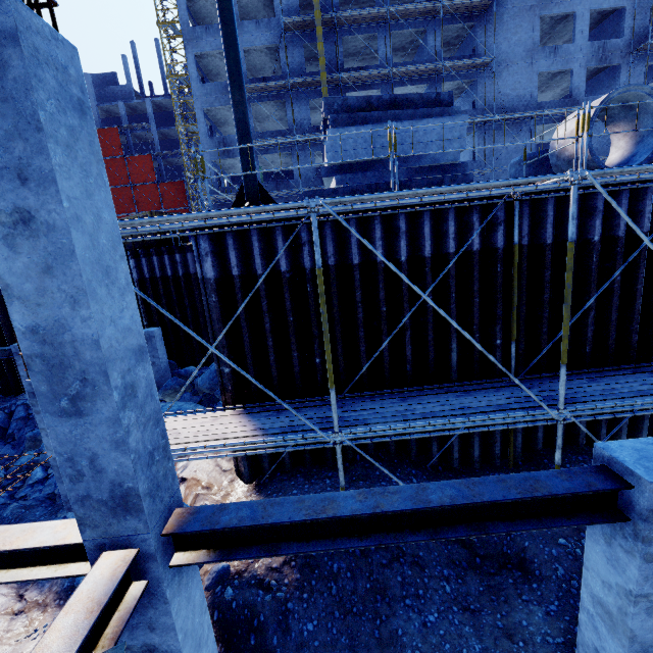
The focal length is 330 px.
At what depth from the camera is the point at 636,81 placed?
2734 centimetres

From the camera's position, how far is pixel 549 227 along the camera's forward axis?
21.9ft

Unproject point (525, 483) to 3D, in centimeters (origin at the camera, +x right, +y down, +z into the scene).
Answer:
(195, 153, 319)

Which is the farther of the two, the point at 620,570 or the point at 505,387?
the point at 505,387

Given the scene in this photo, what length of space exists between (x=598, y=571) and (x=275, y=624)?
4546mm

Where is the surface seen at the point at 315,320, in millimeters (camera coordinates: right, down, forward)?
(-230, -120, 7008)

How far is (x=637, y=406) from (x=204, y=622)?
7463 millimetres

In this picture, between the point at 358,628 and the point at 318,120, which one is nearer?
the point at 358,628

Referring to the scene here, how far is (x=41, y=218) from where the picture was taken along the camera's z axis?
7.51 feet

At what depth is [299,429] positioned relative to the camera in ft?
20.1

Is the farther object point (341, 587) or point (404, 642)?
point (404, 642)

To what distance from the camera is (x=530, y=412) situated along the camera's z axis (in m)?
5.78

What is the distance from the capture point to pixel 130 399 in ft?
9.14

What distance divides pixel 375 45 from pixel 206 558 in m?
37.5

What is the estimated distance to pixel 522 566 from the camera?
579 centimetres

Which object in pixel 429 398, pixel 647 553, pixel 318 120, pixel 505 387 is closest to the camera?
pixel 647 553

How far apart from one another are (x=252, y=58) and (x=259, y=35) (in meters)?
2.82

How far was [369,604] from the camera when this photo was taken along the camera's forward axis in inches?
212

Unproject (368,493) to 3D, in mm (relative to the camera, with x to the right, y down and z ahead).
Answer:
(424, 1671, 3270)

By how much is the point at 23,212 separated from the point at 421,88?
115 ft

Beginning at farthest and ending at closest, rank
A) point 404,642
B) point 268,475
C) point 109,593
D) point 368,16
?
point 368,16, point 404,642, point 268,475, point 109,593

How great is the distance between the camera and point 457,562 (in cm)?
599

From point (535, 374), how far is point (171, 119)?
63.9 metres
